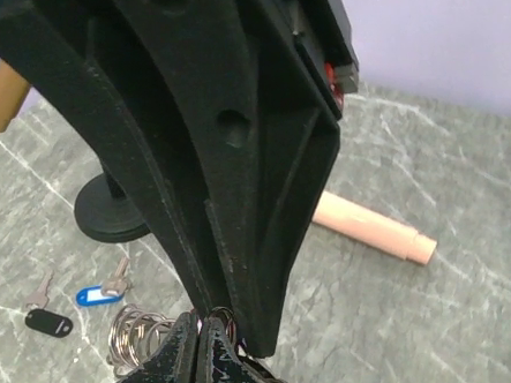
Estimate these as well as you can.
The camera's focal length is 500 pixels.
Sweeping right in the camera image, does the gripper travel toward or away from the black-tagged key at 43,321? -> away from
Is the left half of the image free of the black-tagged key at 43,321? -> no
